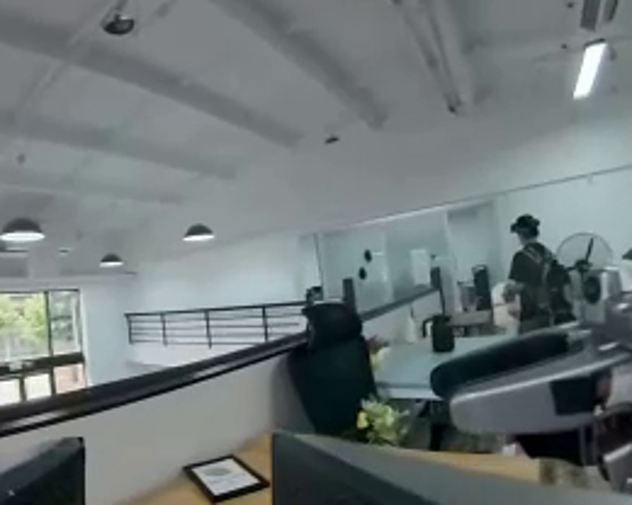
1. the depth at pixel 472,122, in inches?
215.3 in
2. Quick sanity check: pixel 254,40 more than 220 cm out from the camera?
Yes
